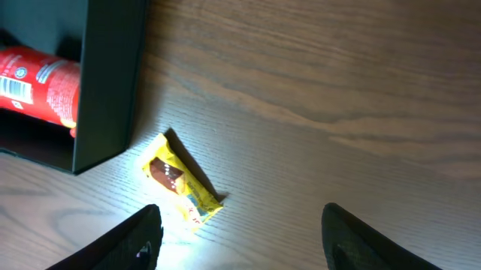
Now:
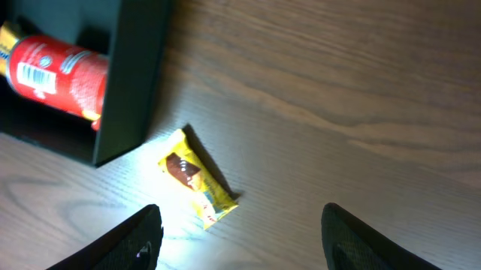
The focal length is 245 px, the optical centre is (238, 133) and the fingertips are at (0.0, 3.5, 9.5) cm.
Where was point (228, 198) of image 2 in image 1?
[213, 200]
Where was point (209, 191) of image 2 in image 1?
[193, 194]
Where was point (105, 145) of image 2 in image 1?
[84, 152]
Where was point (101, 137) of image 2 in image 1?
[79, 144]
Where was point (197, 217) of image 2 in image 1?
[183, 220]
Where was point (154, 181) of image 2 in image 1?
[139, 187]
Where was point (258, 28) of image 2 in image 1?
[233, 29]
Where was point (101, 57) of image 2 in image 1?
[76, 65]
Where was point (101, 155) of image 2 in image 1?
[79, 162]
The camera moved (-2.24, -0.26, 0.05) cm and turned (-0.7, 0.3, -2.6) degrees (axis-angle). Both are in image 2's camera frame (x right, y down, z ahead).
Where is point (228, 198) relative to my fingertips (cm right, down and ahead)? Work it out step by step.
In image 1: (213, 200)
Lens distortion: small
Without the rotation = (213, 200) rotated by (0.7, -0.3, 2.6) degrees = (209, 196)
Parallax in x = 209 − 228 = -19 px
Pixels from centre = 209 − 238 = -29 px
Depth = (focal length × move right − pixels from centre × move ahead) ÷ parallax = (245 × (-2.24) − (-29) × 0.05) ÷ (-19) = (-548.8 − (-1.45)) ÷ (-19) = -547.35 ÷ (-19) = 28.8 cm
Right of the camera = (x − centre x) × depth ÷ focal length = (228 − 238) × 28.8 ÷ 245 = -1.2 cm
Down from the camera = (y − centre y) × depth ÷ focal length = (198 − 133) × 28.8 ÷ 245 = 7.6 cm
Offset = (right, down, depth) − fingertips = (-1.2, 7.6, 28.8) − (0.0, 3.5, 9.5) = (-1.2, 4.1, 19.3) cm
Would the fingertips close on that exact spot? no
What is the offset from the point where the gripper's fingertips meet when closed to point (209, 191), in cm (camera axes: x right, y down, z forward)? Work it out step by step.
In image 1: (193, 194)
Lens distortion: small
Without the rotation = (193, 194) rotated by (0.7, -0.3, 2.6) degrees = (189, 189)
Parallax in x = 189 − 209 = -20 px
Pixels from centre = 189 − 238 = -49 px
Depth = (focal length × move right − pixels from centre × move ahead) ÷ parallax = (245 × (-2.24) − (-49) × 0.05) ÷ (-20) = (-548.8 − (-2.45)) ÷ (-20) = -546.35 ÷ (-20) = 27.3 cm
Right of the camera = (x − centre x) × depth ÷ focal length = (209 − 238) × 27.3 ÷ 245 = -3.2 cm
Down from the camera = (y − centre y) × depth ÷ focal length = (191 − 133) × 27.3 ÷ 245 = 6.5 cm
Offset = (right, down, depth) − fingertips = (-3.2, 6.5, 27.3) − (0.0, 3.5, 9.5) = (-3.2, 3.0, 17.8) cm
Would the fingertips close on that exact spot? no
